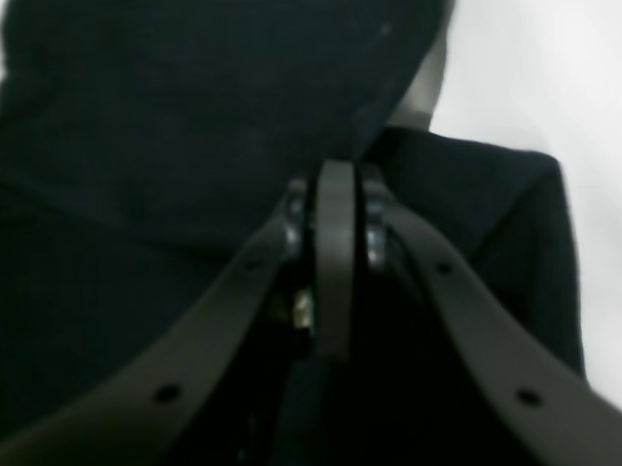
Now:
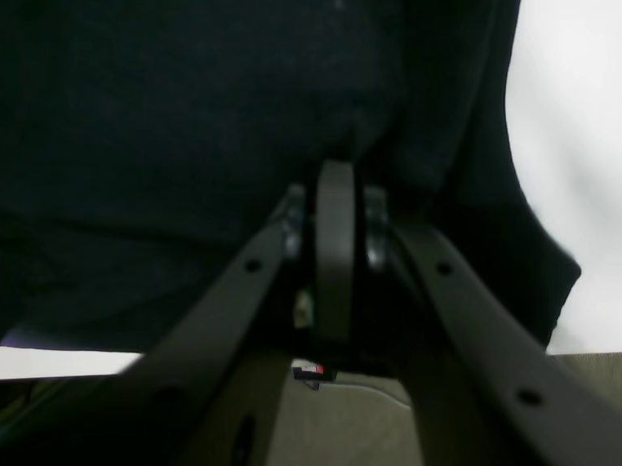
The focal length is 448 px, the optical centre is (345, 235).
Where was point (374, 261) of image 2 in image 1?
on the gripper
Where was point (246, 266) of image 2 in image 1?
on the gripper
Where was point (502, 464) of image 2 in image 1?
on the gripper
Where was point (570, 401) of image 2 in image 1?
on the gripper
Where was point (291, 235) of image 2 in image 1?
on the gripper
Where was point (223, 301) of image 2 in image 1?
on the gripper
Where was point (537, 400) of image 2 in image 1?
on the gripper
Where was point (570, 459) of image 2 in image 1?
on the gripper
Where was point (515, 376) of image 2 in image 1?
on the gripper
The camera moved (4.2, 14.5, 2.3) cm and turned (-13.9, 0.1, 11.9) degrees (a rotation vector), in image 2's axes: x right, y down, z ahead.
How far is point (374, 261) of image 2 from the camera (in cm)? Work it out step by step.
Match in image 1: it moves with the camera, so can't triangulate
Estimated depth ≈ 9.7 cm
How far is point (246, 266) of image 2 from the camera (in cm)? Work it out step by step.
Match in image 1: it moves with the camera, so can't triangulate
Estimated depth ≈ 8.7 cm
